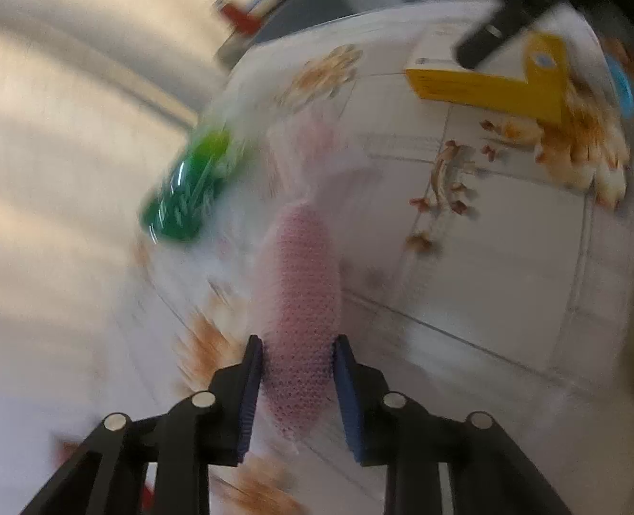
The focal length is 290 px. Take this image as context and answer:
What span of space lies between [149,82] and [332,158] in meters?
0.965

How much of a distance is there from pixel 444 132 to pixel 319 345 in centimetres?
15.1

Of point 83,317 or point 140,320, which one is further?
point 83,317

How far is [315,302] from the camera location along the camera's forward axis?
0.122 m

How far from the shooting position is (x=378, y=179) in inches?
7.27

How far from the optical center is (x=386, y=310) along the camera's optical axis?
15.1 cm

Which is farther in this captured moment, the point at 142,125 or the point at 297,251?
the point at 142,125

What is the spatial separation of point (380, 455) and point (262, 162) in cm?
26.8

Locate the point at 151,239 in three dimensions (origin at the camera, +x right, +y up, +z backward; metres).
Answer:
(-0.246, 0.030, -0.389)

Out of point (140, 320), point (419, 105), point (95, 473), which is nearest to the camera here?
point (95, 473)

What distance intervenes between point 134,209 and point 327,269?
40.93 inches

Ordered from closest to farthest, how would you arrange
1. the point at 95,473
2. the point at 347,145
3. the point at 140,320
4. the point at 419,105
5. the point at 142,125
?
the point at 95,473, the point at 419,105, the point at 347,145, the point at 140,320, the point at 142,125

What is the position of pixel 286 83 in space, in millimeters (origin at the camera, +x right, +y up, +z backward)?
(-34, 225, -329)

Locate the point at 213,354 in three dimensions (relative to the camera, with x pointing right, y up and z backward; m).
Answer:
(-0.084, -0.079, -0.221)

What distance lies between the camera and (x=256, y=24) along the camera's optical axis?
78.3 centimetres

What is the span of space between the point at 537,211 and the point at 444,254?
58mm

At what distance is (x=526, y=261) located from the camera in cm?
11.5

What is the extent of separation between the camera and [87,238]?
0.819 metres

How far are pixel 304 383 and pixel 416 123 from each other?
17.7 cm

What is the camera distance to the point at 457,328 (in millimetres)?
126

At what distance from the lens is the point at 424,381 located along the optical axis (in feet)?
0.412

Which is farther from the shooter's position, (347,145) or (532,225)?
(347,145)

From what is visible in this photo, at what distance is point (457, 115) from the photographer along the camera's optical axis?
0.163 metres
